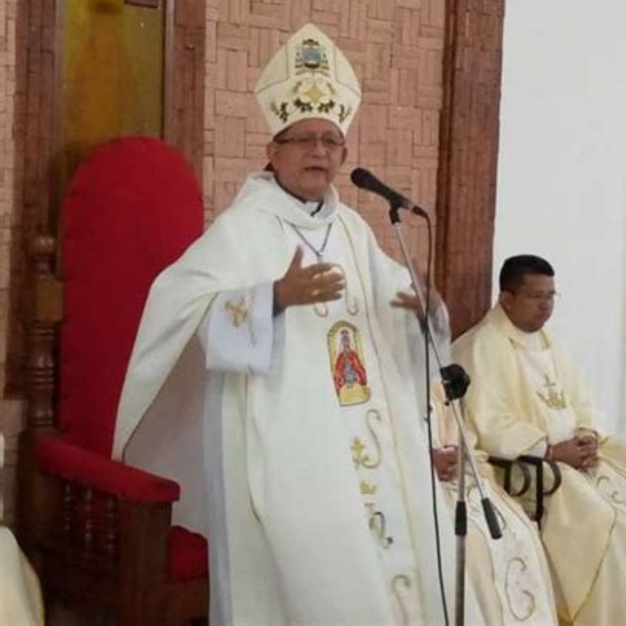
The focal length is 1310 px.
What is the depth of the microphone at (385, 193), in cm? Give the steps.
Opposite edges: (353, 169), (423, 217)
True size parallel to the image plane ≈ 18.6 cm
Size in the image = sqrt((423 - 353)^2 + (217 - 169)^2) = 85 px
Depth = focal length * true size / size in the image = 1310 * 18.6 / 85 = 286.7 cm
